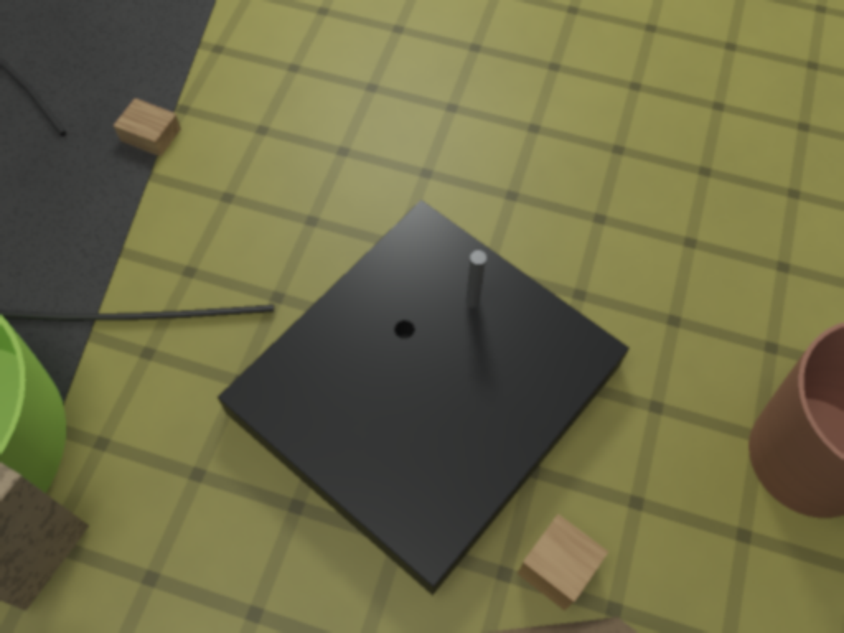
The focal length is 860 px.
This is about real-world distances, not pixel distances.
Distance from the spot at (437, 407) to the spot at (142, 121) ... 26.0 cm
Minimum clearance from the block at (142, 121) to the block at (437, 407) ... 15.2 cm
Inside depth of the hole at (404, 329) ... 1.8 cm
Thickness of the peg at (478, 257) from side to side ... 0.8 cm
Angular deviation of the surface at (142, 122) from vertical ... 90°
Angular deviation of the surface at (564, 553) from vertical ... 90°
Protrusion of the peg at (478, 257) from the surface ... 4.5 cm
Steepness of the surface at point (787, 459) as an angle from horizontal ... 86°
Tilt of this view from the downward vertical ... 27°
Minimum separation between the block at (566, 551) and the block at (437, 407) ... 2.3 cm
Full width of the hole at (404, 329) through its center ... 1.1 cm
